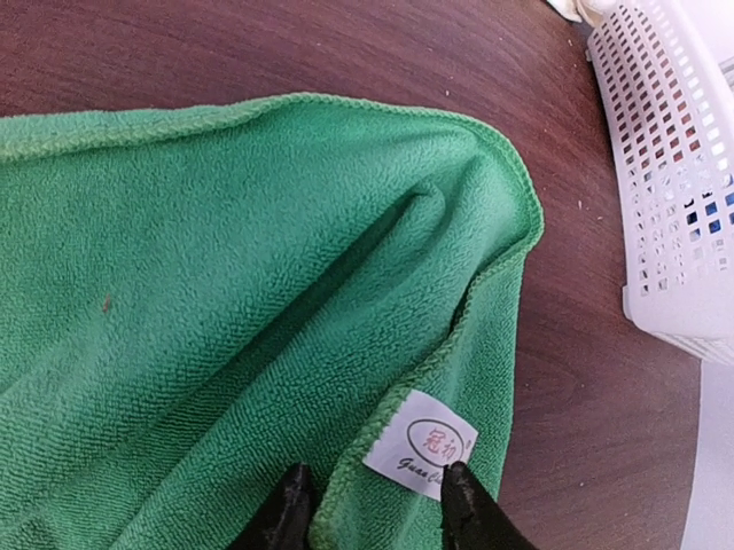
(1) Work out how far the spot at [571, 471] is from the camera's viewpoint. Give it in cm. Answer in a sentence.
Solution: From where the picture was taken, the spot at [571, 471] is about 16.4 cm away.
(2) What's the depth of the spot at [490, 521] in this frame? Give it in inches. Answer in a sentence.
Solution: The spot at [490, 521] lies at roughly 2.4 in from the camera.
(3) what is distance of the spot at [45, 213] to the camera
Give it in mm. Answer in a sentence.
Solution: From the viewpoint of this photo, the spot at [45, 213] is 82 mm away.
